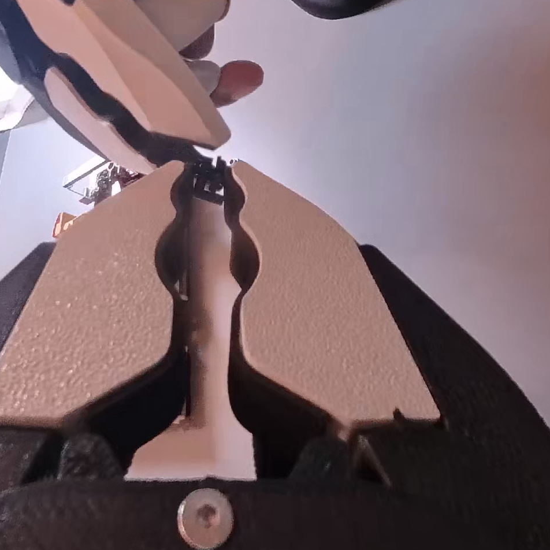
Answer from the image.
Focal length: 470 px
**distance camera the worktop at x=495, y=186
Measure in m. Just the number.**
0.200

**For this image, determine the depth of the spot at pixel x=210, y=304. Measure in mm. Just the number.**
267

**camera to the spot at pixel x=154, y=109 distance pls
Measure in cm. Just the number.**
12.2

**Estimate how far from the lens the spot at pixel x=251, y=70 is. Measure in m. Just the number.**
0.172

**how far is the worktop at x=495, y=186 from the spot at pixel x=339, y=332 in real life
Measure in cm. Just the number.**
14.9

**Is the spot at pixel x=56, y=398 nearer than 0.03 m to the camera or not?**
No

